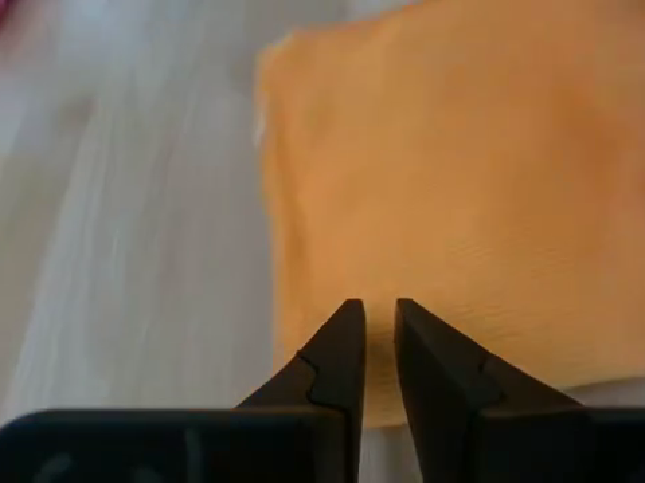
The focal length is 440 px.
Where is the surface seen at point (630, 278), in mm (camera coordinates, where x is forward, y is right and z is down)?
(111, 82, 10)

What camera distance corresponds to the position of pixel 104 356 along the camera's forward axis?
0.16 metres

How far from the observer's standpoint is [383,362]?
0.12 meters

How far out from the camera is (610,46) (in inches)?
5.56

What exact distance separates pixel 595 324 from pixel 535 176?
1.85 inches

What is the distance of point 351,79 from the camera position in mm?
173

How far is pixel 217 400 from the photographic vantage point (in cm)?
13.7

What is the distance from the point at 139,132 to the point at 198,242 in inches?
3.02

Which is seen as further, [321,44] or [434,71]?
[321,44]

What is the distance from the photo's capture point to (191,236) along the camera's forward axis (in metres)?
0.17

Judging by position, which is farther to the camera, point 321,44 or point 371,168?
point 321,44

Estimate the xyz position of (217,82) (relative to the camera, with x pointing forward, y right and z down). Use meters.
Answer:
(0.208, -0.050, -0.075)

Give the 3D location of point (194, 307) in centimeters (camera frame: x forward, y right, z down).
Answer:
(15.5, -4.5, 2.3)

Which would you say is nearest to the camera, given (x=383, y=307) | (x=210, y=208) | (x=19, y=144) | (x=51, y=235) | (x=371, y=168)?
(x=383, y=307)

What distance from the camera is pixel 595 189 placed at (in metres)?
0.12

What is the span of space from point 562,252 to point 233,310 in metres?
0.10

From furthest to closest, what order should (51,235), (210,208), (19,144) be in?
(19,144) → (51,235) → (210,208)

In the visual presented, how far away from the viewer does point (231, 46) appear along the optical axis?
0.22m

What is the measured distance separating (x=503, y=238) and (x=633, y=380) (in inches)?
1.91

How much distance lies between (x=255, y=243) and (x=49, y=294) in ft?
0.30

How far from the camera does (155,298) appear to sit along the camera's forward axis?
0.16 metres

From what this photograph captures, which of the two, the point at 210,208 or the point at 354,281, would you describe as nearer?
the point at 354,281

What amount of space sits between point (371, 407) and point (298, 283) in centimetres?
4.6
